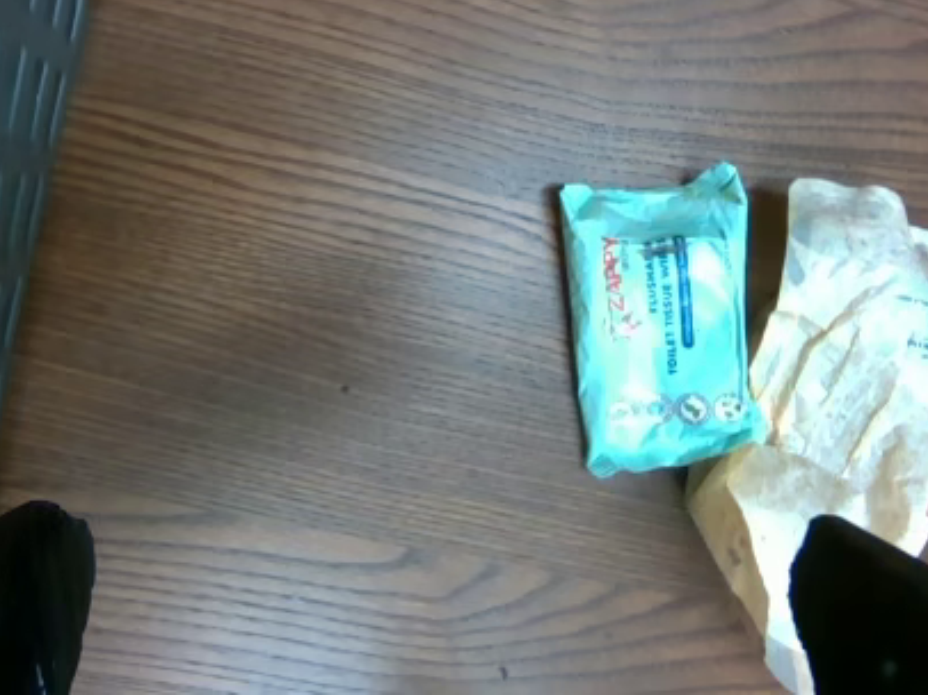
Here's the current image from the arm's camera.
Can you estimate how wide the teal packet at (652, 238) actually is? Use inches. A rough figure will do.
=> Just about 3 in.
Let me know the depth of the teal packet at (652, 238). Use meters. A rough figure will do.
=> I'd say 0.31 m.
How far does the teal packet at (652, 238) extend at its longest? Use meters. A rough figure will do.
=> 0.12 m or so.
